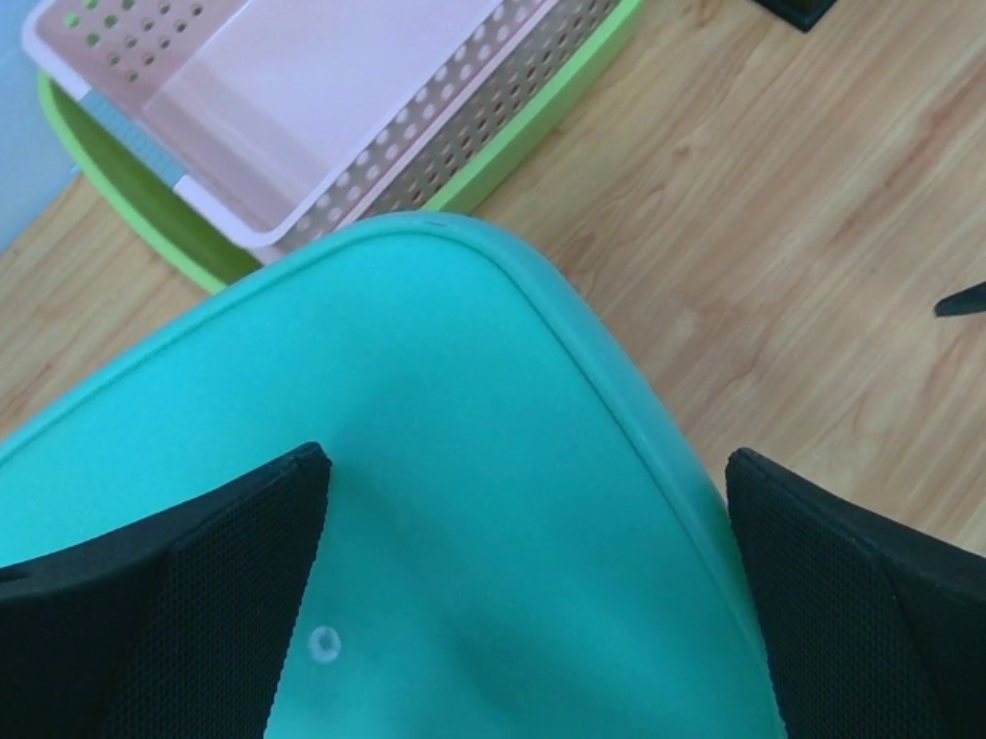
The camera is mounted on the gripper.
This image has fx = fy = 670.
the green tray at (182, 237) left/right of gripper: left
